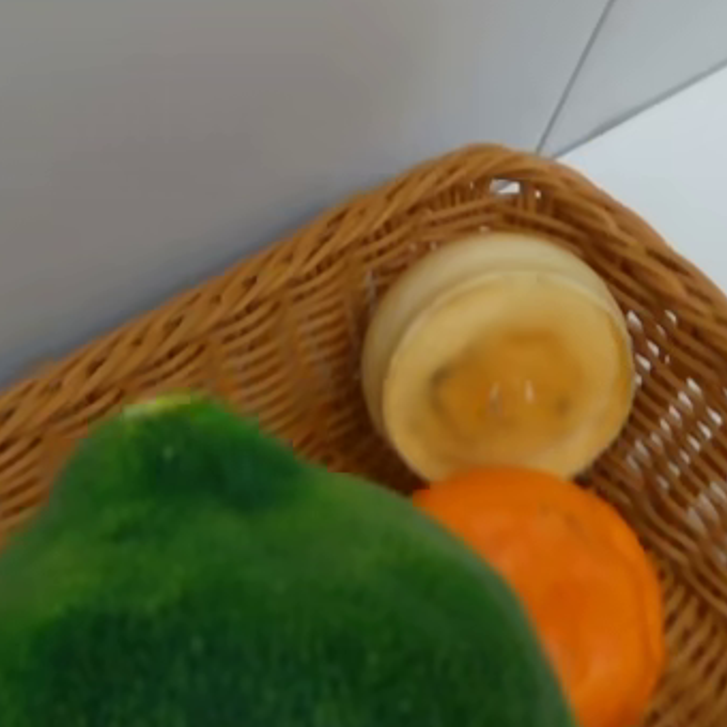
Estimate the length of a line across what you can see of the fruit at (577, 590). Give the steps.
Real span ≈ 6.1 cm
Opposite edges: (490, 470), (651, 691)
Span in the image = √((651 − 490)² + (691 − 470)²) = 273 px
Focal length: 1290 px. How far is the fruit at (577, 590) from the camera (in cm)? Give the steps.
Depth = focal length × real span ÷ span in the image = 1290 × 6.1 ÷ 273 = 28.8 cm
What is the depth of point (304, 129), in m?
0.328
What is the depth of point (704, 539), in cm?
34.3
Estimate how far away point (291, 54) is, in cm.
30.1
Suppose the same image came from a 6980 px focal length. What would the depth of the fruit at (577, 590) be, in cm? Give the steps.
Depth = focal length × real span ÷ span in the image = 6980 × 6.1 ÷ 273 = 156.0 cm
